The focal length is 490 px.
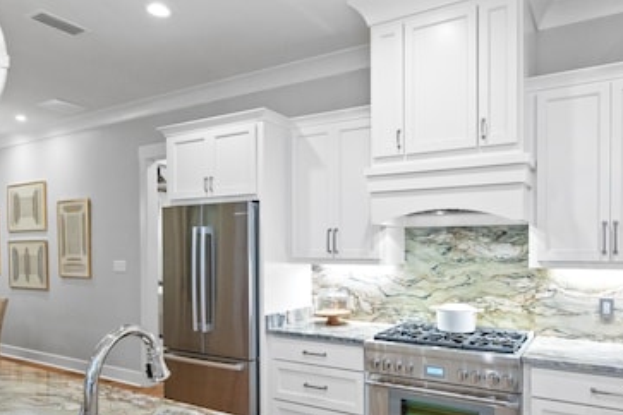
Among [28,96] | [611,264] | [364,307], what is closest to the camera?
[611,264]

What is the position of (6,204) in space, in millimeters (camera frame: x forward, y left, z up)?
(6254, 3651, -3)

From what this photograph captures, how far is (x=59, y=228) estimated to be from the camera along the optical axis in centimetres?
562

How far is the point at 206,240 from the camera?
327 centimetres

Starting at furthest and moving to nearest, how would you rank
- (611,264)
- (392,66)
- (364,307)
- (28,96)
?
(28,96)
(364,307)
(392,66)
(611,264)

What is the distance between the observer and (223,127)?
3.42 m

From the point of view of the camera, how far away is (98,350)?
3.31ft

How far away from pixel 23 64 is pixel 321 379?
127 inches

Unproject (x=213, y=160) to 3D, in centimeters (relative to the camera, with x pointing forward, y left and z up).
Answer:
(347, 65, 31)

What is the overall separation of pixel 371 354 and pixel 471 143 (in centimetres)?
124

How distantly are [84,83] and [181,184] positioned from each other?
1.48 metres

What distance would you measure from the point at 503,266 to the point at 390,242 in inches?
27.5

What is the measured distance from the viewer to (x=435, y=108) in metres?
2.66

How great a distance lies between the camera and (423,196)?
2.67 m

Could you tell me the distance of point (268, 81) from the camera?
13.1 feet

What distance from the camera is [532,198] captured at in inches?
99.0

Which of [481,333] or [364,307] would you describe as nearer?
[481,333]

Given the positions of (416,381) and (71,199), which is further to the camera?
(71,199)

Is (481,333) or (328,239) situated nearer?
(481,333)

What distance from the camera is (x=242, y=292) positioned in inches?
122

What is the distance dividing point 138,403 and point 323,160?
6.72 ft

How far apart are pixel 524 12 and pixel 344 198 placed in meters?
1.42

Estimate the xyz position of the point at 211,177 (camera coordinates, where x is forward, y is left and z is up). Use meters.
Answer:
(3.47, 0.67, 0.19)
